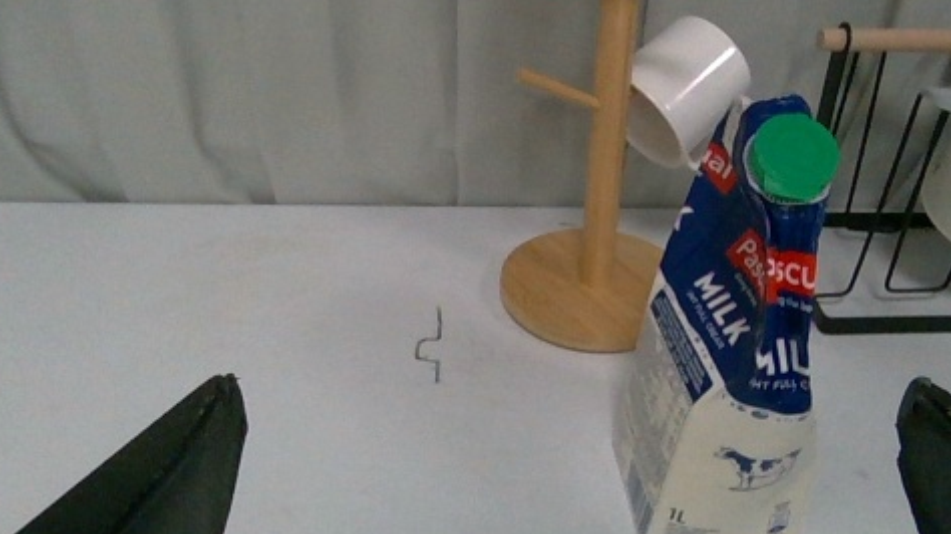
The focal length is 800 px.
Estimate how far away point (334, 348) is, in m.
0.498
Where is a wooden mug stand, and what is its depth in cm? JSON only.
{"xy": [574, 284], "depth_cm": 53.0}
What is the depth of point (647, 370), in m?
0.378
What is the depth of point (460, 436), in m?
0.436
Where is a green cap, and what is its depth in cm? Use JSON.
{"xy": [793, 157], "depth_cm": 28.0}
